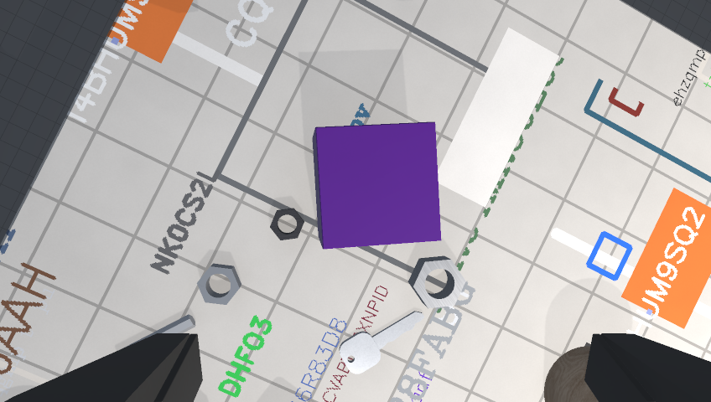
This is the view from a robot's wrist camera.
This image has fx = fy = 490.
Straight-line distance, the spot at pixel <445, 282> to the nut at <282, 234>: 0.098 meters.
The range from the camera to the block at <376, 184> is 0.223 meters.
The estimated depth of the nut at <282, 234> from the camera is 0.265 meters.
